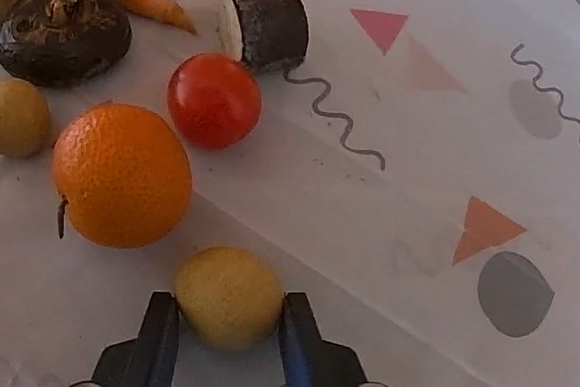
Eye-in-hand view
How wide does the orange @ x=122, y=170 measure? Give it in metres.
0.034m.
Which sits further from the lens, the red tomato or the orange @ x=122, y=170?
The red tomato.
